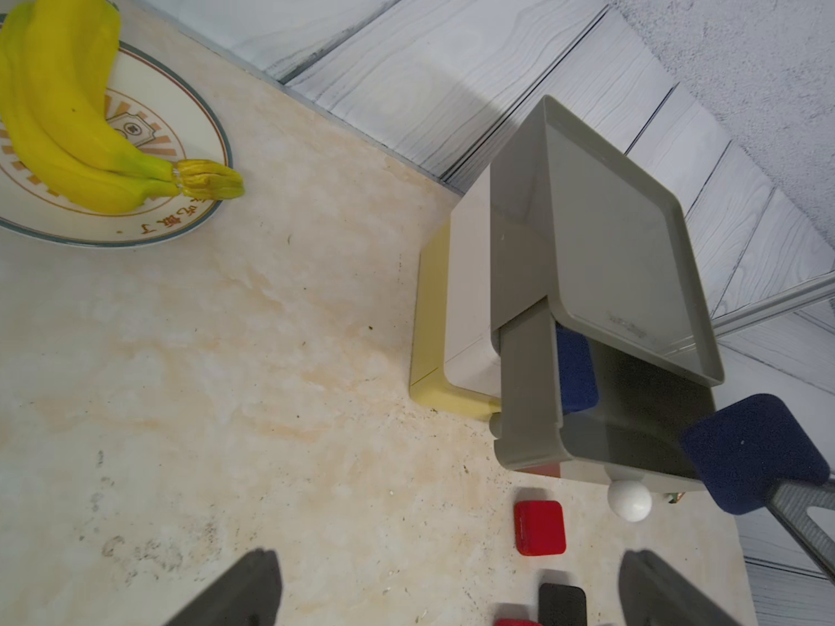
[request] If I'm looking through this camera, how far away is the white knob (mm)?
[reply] ~257 mm
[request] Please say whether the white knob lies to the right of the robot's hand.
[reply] yes
